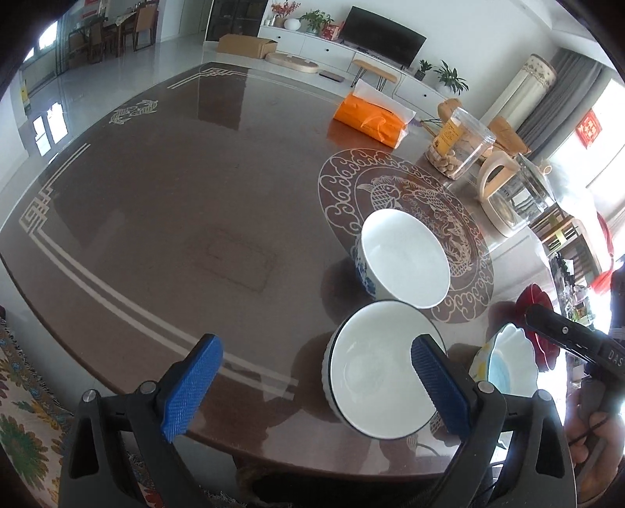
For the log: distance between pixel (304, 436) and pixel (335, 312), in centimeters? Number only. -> 12.4
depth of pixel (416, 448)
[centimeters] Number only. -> 18.8
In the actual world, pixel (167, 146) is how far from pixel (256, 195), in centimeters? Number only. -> 16.9
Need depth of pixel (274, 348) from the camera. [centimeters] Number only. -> 20.0
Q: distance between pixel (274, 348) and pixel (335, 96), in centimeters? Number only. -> 60.0
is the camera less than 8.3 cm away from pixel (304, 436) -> No.
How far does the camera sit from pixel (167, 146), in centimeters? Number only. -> 26.5
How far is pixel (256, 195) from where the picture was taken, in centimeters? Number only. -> 27.1
